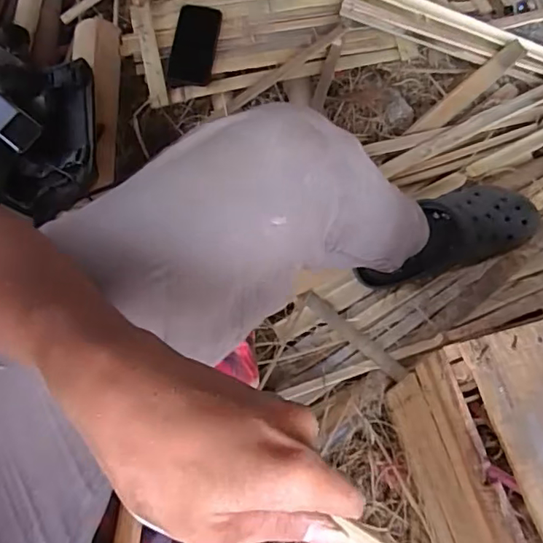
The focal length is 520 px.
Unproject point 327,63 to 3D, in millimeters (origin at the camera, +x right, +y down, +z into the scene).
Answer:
(103, -386, 911)

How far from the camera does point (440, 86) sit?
94.5cm

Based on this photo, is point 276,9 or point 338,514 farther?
point 276,9

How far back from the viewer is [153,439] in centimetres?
22.2

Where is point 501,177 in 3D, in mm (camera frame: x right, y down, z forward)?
(380, -159, 847)

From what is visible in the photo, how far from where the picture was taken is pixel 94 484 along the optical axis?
407 millimetres

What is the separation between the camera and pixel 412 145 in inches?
34.19

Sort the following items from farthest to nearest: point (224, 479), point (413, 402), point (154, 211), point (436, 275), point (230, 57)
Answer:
point (230, 57)
point (436, 275)
point (413, 402)
point (154, 211)
point (224, 479)

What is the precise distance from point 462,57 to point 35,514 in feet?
3.083

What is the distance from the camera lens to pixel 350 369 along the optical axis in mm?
746

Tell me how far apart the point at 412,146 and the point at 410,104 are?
0.390 ft

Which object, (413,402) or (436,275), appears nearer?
(413,402)

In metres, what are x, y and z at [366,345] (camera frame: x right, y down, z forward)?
(0.135, 0.100, 0.762)

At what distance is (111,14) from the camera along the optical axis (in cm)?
105.6

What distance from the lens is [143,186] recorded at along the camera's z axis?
357 mm

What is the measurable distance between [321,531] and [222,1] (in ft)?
3.110

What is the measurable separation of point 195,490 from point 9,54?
86.1 centimetres

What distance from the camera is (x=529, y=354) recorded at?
44.9 cm

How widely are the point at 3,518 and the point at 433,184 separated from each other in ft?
2.355

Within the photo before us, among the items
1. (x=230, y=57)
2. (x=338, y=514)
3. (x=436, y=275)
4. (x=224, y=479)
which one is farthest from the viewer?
(x=230, y=57)

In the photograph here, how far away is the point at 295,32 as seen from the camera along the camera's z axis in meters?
0.929

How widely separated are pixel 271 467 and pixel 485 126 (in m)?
0.814

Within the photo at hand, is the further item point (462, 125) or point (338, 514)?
point (462, 125)
